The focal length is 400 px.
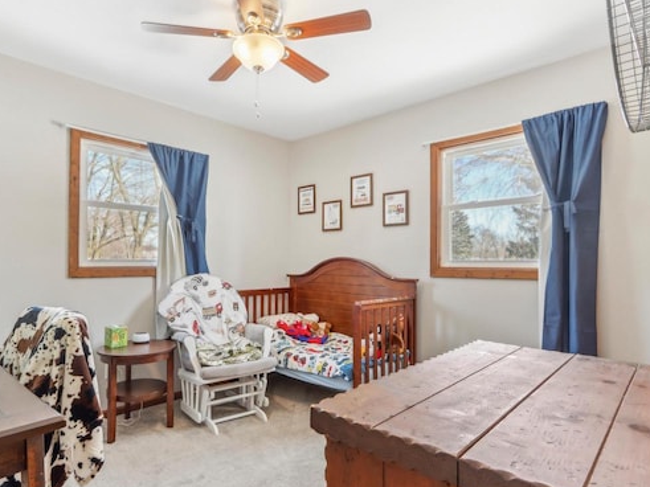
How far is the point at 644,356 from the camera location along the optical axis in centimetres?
248

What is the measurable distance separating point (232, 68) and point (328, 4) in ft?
1.99

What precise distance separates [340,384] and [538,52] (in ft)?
8.17

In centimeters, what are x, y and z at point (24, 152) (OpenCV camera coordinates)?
(-202, -61, 253)

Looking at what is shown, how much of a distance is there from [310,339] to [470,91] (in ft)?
7.69

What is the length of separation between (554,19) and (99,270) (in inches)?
129

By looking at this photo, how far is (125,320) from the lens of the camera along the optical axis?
300 cm

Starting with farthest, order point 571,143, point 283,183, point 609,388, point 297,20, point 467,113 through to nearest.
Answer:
point 283,183, point 467,113, point 571,143, point 297,20, point 609,388

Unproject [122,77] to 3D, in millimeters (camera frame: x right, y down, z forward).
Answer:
(-1472, -1202, 2806)

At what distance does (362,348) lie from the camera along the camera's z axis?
2.70m

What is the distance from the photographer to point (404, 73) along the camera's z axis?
2897 millimetres

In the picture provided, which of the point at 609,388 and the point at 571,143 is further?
the point at 571,143

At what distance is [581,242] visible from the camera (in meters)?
2.61

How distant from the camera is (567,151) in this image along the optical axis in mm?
2695

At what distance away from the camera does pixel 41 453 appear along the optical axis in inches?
33.4

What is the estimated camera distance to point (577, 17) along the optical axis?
233 cm

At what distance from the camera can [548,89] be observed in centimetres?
285

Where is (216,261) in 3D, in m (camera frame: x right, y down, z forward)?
(-1.02, 0.17, 3.66)

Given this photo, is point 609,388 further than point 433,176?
No

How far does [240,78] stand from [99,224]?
1525mm

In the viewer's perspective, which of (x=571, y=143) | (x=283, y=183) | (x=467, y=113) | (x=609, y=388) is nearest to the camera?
(x=609, y=388)

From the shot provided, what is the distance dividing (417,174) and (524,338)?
148cm

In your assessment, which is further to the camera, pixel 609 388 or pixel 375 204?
pixel 375 204
